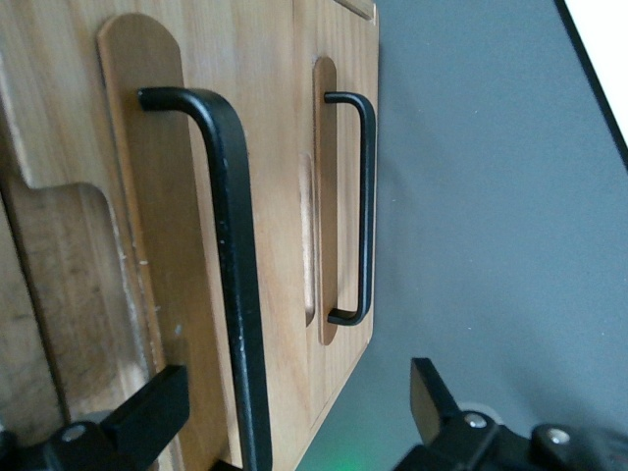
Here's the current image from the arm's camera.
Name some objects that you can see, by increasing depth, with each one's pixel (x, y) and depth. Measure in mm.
black door handle: [220, 126]; 110 mm
wooden cabinet: [87, 320]; 122 mm
black door handle: [366, 112]; 237 mm

